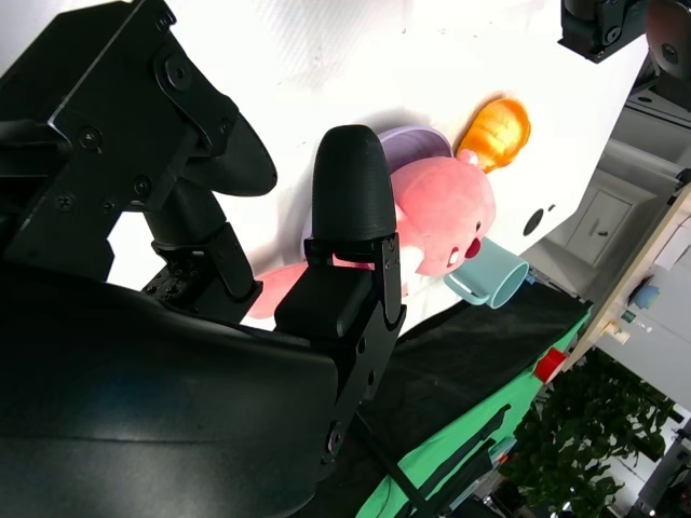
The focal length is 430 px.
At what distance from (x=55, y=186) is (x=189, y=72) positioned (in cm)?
3.4

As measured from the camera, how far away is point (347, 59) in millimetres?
307

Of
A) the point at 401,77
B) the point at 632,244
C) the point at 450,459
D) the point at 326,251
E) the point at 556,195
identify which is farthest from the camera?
the point at 632,244

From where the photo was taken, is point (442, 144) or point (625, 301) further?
point (625, 301)

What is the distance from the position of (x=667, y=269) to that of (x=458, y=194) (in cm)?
224.2

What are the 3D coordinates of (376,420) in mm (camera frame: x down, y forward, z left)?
(337, 904, -59)

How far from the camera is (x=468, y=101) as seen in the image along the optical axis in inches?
17.19

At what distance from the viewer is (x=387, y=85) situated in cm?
34.8

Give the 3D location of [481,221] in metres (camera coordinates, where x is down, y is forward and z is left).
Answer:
(-0.035, 0.371, -0.115)

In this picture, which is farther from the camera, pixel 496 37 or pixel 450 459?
pixel 450 459

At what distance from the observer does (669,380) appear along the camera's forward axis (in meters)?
2.27

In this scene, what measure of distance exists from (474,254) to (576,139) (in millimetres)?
450

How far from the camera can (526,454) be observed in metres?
3.99

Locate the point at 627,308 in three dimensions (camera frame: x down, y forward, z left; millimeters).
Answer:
(253, 2301, -1525)

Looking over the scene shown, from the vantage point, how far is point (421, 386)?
3.162ft

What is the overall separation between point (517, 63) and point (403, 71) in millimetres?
181

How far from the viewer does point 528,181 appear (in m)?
0.66

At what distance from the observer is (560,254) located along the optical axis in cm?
227.8

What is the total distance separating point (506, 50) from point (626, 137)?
7.391ft

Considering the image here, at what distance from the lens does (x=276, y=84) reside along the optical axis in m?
0.28

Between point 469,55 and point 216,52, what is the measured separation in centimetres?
25.3

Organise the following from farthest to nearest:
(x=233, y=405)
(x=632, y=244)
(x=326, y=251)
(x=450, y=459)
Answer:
(x=632, y=244) > (x=450, y=459) > (x=326, y=251) > (x=233, y=405)

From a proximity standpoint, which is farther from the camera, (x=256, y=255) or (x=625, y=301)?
(x=625, y=301)
